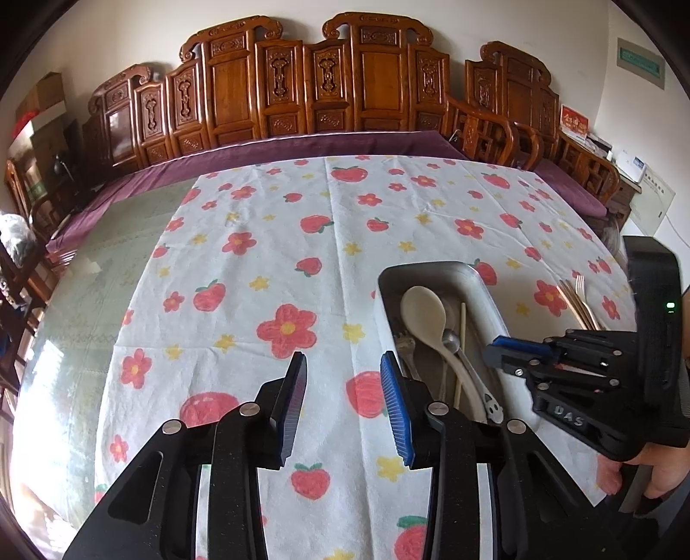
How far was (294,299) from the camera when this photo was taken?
1.051 feet

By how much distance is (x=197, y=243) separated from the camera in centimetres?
39.4

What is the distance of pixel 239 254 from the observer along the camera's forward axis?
372mm

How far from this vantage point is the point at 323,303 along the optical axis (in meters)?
0.317

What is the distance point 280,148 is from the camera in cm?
93.4

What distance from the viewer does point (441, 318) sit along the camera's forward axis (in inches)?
10.61

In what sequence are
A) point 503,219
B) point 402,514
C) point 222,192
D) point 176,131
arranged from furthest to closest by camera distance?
point 176,131
point 222,192
point 503,219
point 402,514

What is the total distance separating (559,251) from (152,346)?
697mm

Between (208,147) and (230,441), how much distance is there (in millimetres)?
1390

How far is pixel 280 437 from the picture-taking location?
0.072m

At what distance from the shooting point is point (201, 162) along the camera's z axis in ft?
2.989

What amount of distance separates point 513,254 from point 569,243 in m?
0.206

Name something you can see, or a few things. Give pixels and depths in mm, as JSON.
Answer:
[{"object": "flowered tablecloth", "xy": [328, 241], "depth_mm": 388}]

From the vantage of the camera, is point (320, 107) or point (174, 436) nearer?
point (174, 436)

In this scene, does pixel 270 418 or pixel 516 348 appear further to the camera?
pixel 516 348

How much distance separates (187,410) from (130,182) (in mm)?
1287

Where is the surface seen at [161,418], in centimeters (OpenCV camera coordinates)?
(-20.0, 13.8, 21.6)

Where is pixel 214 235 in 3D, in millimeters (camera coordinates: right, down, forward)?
(-221, -98, 404)
